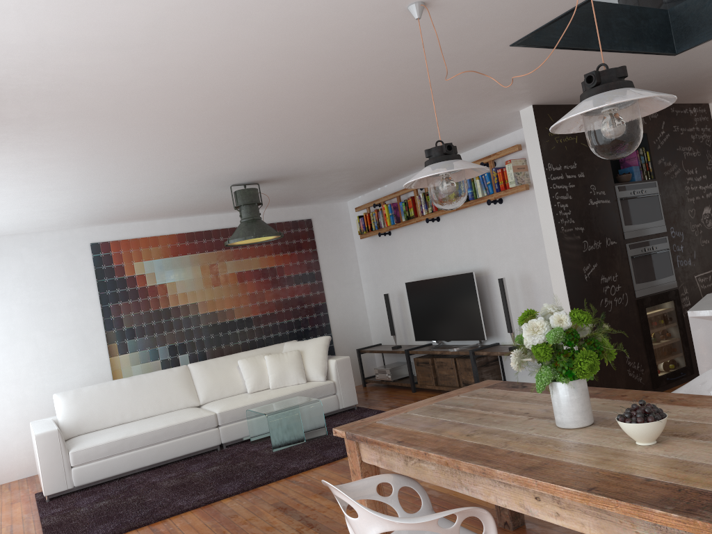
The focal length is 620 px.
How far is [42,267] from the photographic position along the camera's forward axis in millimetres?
6603

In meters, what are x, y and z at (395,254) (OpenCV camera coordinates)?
(0.49, -0.15, 7.74)

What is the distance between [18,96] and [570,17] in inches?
118

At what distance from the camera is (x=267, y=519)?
390 centimetres

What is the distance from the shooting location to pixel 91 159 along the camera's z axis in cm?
417

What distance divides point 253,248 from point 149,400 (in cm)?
240

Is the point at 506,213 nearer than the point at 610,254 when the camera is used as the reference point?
No

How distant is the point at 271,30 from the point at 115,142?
5.59 feet

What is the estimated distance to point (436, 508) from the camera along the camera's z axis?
3.58 m

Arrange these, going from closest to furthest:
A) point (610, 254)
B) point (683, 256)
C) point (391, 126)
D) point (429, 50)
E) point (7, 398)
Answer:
1. point (429, 50)
2. point (391, 126)
3. point (610, 254)
4. point (683, 256)
5. point (7, 398)

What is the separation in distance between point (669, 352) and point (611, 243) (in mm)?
1124

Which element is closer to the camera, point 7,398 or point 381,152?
point 381,152

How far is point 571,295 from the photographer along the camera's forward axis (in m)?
4.83

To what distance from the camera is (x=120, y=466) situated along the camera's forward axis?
5438 mm

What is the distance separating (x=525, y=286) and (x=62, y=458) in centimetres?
441

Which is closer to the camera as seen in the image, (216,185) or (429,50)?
(429,50)

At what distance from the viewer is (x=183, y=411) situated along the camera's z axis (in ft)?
20.0

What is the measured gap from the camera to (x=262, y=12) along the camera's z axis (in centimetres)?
248

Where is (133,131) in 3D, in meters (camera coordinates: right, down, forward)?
(-1.34, -0.82, 3.72)

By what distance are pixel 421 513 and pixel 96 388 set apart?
15.1 feet

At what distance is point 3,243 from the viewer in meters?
6.45

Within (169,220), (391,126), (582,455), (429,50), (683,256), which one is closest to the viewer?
(582,455)

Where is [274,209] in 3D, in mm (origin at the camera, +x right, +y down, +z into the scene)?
(-1054, -746, 8022)
